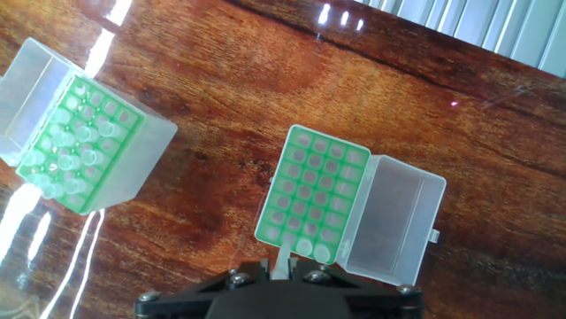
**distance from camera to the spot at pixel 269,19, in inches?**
20.9 in

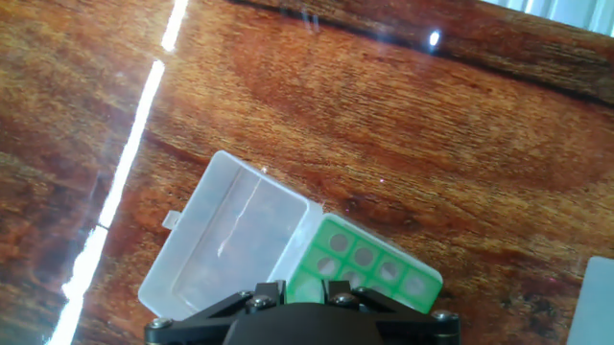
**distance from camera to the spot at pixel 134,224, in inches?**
16.3 in

